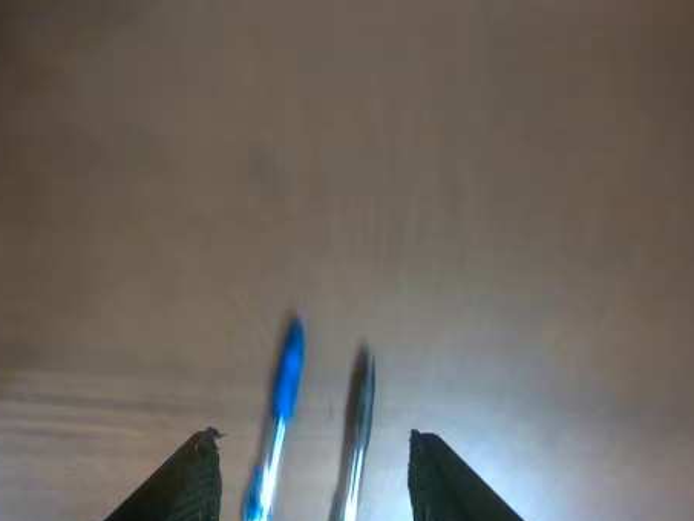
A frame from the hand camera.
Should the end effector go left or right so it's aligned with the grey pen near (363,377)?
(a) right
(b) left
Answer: a
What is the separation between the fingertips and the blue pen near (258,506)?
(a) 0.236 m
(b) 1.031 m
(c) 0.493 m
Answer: a
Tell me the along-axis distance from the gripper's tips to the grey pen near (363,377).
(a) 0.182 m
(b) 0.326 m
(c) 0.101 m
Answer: a
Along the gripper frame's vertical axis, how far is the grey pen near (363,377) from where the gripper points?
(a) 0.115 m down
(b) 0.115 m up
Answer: a
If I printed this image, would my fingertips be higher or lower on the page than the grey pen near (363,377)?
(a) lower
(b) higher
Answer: a
